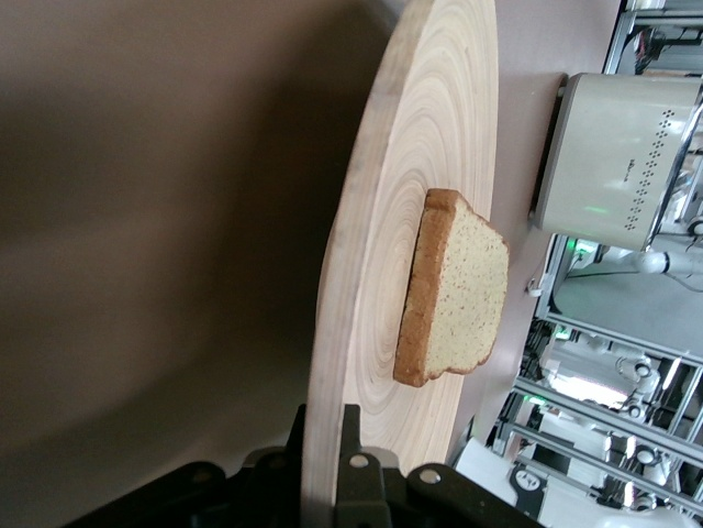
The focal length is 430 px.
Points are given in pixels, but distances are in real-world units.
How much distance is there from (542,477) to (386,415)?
640 mm

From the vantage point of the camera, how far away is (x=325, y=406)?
0.10 meters

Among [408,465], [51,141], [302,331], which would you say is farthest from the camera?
[408,465]

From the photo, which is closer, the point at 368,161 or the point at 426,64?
the point at 368,161

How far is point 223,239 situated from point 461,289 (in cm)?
13.2

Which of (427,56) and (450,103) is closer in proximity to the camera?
(427,56)

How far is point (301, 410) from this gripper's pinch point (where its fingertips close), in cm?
1.7

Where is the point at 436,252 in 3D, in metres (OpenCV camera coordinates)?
(0.039, -0.008, 0.201)

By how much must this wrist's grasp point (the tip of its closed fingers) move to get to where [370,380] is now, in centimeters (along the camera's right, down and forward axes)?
(1.7, -1.3, 2.4)

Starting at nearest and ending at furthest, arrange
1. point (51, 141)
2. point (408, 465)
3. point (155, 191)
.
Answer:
point (51, 141), point (155, 191), point (408, 465)

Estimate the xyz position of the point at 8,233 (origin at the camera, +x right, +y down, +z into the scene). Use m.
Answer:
(-0.078, -0.008, 0.095)

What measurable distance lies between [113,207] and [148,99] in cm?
3.1

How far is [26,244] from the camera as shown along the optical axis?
0.10 metres

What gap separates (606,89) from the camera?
0.60 meters

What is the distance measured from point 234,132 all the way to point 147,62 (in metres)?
0.04

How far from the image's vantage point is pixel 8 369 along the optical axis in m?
0.10

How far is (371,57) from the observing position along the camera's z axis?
19.8 cm

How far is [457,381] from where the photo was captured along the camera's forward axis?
32.3cm

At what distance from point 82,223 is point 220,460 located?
0.385 feet

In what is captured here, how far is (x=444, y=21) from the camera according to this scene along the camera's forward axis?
167 mm

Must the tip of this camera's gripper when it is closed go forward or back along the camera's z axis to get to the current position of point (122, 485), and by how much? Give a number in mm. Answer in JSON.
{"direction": "back", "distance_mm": 22}

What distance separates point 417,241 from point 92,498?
15.9cm

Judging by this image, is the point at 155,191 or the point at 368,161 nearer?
the point at 368,161

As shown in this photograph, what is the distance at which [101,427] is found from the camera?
12.9 cm

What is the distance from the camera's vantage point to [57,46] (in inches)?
3.71

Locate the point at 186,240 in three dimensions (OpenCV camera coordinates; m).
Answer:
(-0.054, -0.009, 0.137)

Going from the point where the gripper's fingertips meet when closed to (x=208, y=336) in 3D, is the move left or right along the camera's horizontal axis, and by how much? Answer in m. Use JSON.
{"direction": "left", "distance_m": 0.043}
